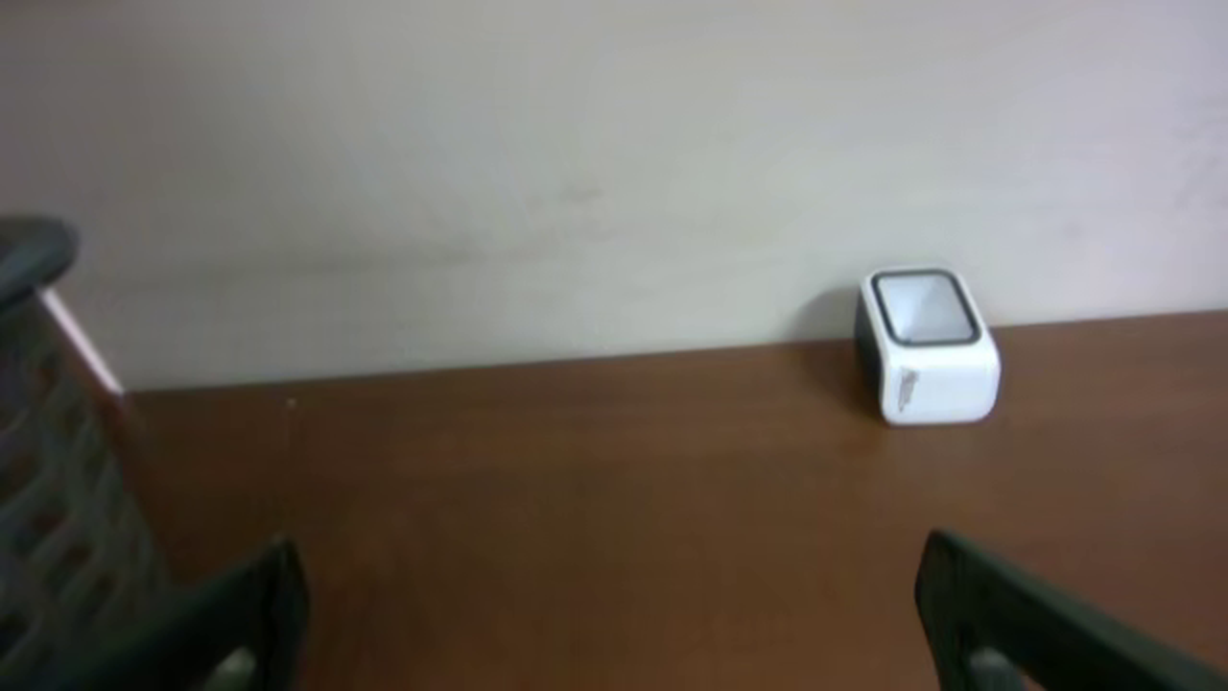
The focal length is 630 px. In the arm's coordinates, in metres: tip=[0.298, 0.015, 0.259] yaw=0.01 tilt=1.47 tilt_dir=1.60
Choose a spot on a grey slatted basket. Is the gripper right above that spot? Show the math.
Grey slatted basket: pixel (83, 572)
Going straight down, the gripper lands: below the image
Offset right in the image ≈ -0.230 m
Offset up in the image ≈ 0.101 m
Image right, in the arm's axes = (cos(yaw), sin(yaw)) = (cos(0.01), sin(0.01)) = (1.000, 0.010)
Image up, in the arm's axes = (-sin(yaw), cos(yaw)) = (-0.010, 1.000)
Move = offset right × image right + offset up × image up = -0.230 × (1.000, 0.010) + 0.101 × (-0.010, 1.000) = (-0.231, 0.099) m
Goal = tip + move = (0.298, 0.015) + (-0.231, 0.099) = (0.067, 0.114) m
Length of the move = √((-0.231)² + 0.099²) = 0.251 m
Lined up (within 0.02 m)? 0.251 ≥ 0.02, so no
